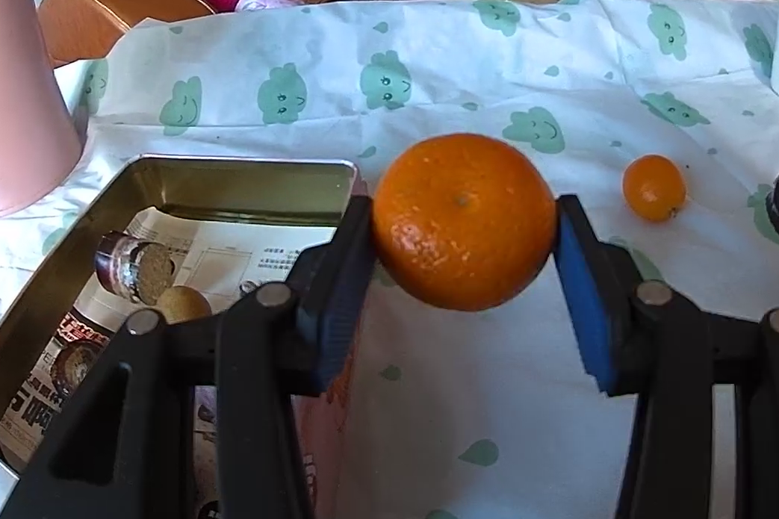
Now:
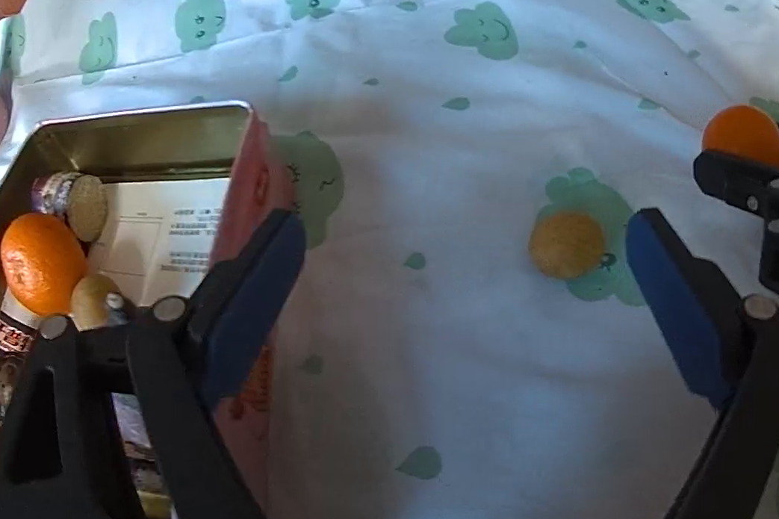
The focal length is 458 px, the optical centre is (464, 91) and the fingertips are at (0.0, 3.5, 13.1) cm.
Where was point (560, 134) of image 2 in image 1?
[599, 212]
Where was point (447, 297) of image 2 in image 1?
[510, 333]
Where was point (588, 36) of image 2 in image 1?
[623, 137]
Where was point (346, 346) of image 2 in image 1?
[421, 362]
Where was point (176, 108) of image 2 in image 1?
[277, 160]
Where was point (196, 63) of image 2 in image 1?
[277, 133]
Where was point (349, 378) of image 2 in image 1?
[422, 385]
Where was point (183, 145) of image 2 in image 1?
[278, 195]
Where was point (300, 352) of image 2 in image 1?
[380, 363]
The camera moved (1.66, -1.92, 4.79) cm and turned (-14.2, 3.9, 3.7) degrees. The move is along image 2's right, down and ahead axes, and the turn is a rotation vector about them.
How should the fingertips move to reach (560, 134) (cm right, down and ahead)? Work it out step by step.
Same point in image 1: (599, 212)
Lens distortion: too large to triangulate
Depth ≈ 21.3 cm
Right of the camera = (x - centre x) × depth / focal length = (560 - 464) × 21.3 / 458 = 4.5 cm
Down from the camera = (y - centre y) × depth / focal length = (134 - 91) × 21.3 / 458 = 2.0 cm
From the fingertips = (right, down, depth) - fingertips = (4.5, 2.0, 21.3) - (0.0, 3.5, 13.1) = (4.5, -1.5, 8.2) cm
Would closing now pinch that exact spot? no
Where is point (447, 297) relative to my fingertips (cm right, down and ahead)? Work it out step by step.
Same point in image 1: (510, 333)
Lens distortion: too large to triangulate
Depth ≈ 15.2 cm
Right of the camera ≈ -0.6 cm
Down from the camera ≈ 7.4 cm
From the fingertips = (right, down, depth) - fingertips = (-0.6, 7.4, 15.2) - (0.0, 3.5, 13.1) = (-0.6, 3.9, 2.1) cm
Would closing now pinch that exact spot? no
